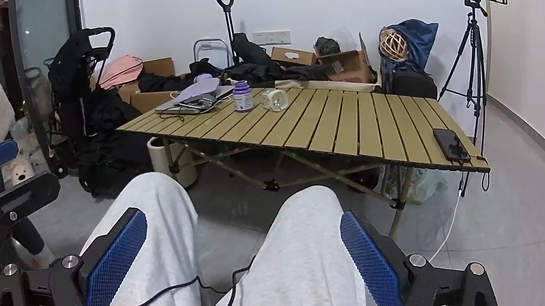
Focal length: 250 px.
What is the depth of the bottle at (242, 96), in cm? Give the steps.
True size ≈ 10.2 cm
Endpoints: (240, 81), (244, 112)
Size in pixels = √((244 - 240)² + (112 - 81)²) = 31 px
Depth = focal length · true size / size in pixels = 250 · 10.2 / 31 = 82.3 cm
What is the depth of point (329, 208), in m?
0.346
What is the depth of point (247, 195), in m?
1.155
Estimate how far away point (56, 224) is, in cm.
103.0
